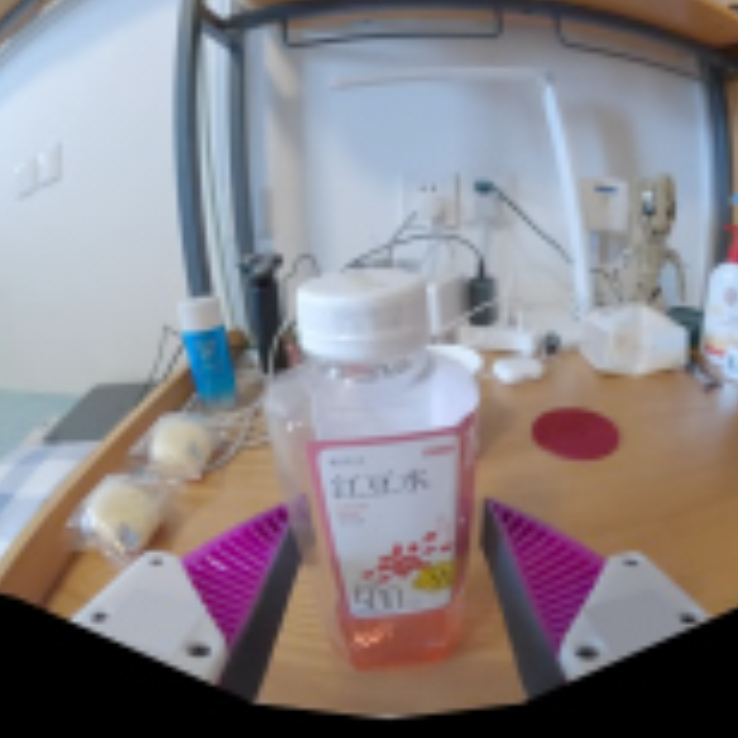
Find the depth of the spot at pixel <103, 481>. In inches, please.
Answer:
10.9
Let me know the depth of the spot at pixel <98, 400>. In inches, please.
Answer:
26.6
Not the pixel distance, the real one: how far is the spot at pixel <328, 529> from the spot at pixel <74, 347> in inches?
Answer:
35.9
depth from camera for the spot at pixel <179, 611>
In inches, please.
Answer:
3.1
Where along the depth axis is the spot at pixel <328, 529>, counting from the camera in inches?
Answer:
4.8
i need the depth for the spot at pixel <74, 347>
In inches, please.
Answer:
29.9
